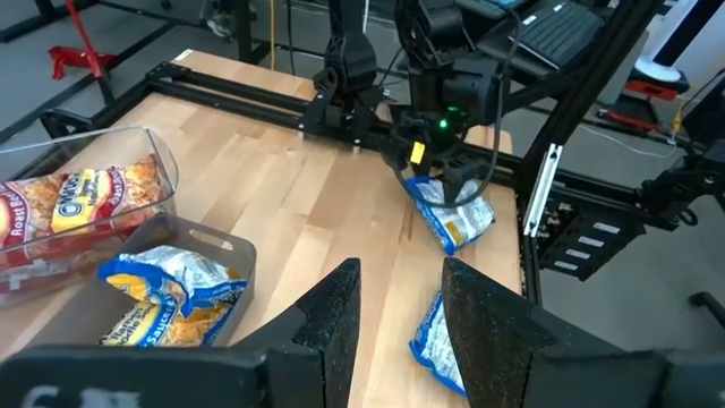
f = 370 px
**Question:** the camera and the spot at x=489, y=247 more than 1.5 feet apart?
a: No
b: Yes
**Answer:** b

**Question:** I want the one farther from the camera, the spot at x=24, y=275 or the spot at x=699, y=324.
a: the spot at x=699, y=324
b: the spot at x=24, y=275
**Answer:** a

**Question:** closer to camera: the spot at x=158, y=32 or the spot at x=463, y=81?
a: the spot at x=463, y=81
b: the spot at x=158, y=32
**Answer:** a

